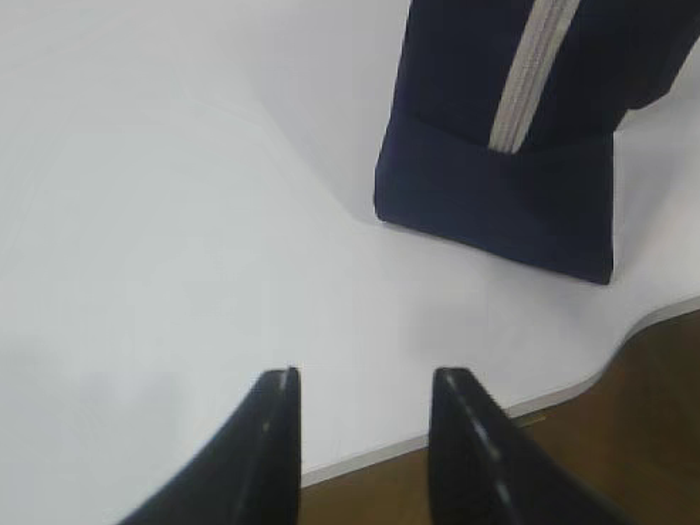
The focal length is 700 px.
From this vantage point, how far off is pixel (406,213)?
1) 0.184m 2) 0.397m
2) 0.397m
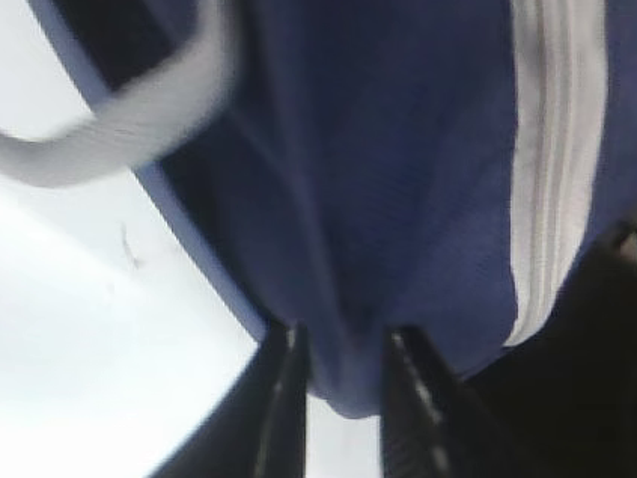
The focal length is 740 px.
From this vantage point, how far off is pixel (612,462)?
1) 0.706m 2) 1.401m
1) 0.706m
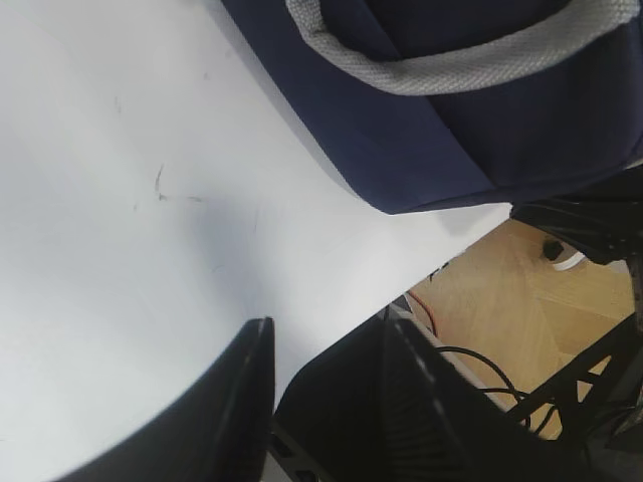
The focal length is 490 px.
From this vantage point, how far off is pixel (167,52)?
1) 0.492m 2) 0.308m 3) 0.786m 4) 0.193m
2) 0.308m
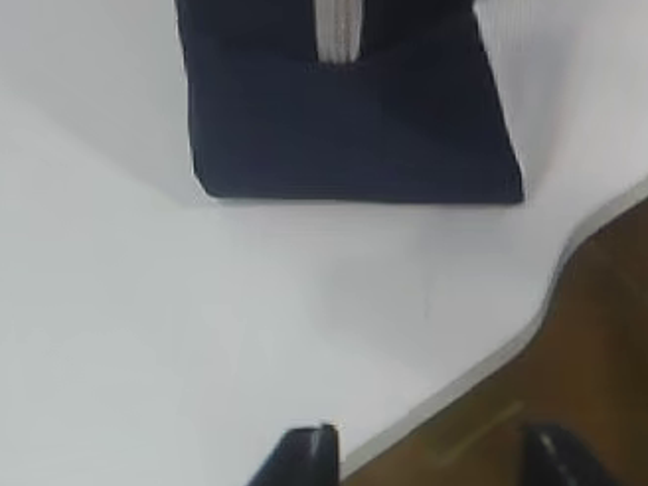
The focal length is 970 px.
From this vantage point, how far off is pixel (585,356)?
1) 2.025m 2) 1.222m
2) 1.222m
